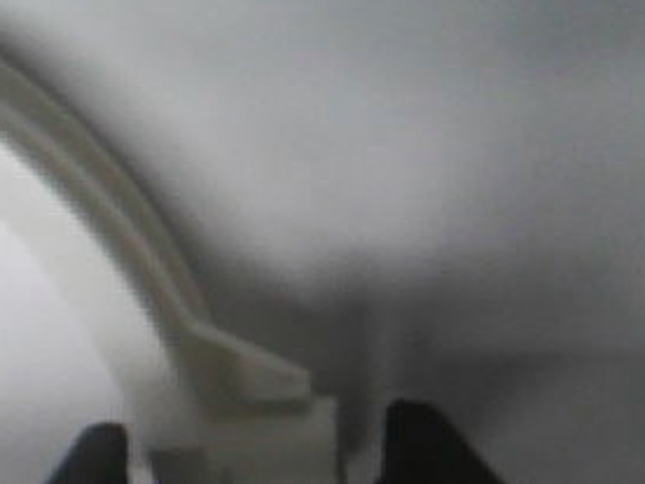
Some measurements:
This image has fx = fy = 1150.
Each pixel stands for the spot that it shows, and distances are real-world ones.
What's the spatial distance between the point at (505, 291) and the point at (426, 146)? Roughly 0.018 m.
What distance separates the point at (505, 38) from the camera? It's roughly 0.120 m from the lens.
what depth is the point at (183, 104) at 0.122 m from the camera.
What is the depth value of the point at (643, 246)? It's 0.126 m away.
The point at (505, 291) is how far from the camera? Close to 0.128 m.
From this vantage point, how far off is the point at (419, 410)? The depth is 0.115 m.
